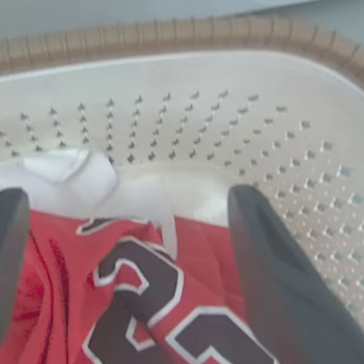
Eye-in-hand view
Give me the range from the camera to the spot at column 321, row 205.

Around 29.0 cm.

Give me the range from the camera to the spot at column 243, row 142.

Around 27.7 cm.

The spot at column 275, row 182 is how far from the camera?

Around 30.1 cm.

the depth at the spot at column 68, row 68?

Around 18.7 cm.

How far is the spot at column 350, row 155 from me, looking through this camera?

Around 24.9 cm.

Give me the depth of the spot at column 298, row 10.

Around 32.4 cm.

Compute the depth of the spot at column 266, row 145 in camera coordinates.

Around 27.5 cm.

